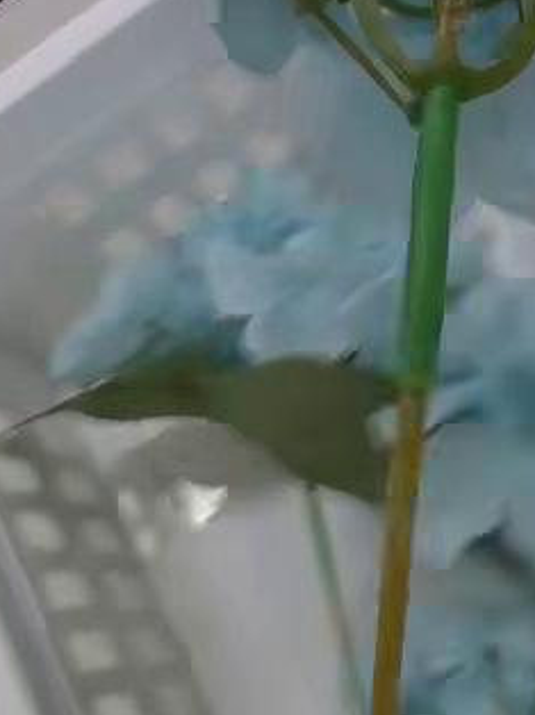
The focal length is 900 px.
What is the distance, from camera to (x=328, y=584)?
35.9 cm

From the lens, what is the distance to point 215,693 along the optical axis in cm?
35.9

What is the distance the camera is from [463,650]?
0.268 meters

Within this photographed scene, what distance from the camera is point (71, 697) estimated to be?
30.0cm

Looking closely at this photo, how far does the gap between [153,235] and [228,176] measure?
0.138ft

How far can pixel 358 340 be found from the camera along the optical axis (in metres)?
0.323

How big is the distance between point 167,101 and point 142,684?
22.3 cm

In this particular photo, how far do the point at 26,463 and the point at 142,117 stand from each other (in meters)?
0.142

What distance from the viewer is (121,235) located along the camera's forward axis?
16.03 inches

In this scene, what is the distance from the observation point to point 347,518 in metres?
0.364

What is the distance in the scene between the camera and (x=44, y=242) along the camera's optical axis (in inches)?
15.41

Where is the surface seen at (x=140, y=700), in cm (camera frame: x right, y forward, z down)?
(-4.8, 32.2, 12.7)

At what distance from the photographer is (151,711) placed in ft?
1.062

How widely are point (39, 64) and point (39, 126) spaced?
0.022 m

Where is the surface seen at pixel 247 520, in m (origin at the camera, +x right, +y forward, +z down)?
(-0.009, 0.380, 0.070)

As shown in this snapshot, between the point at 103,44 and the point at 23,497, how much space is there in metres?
0.167

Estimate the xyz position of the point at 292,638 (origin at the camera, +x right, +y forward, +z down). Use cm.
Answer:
(1.0, 35.7, 11.6)

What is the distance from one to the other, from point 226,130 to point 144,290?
0.077 meters
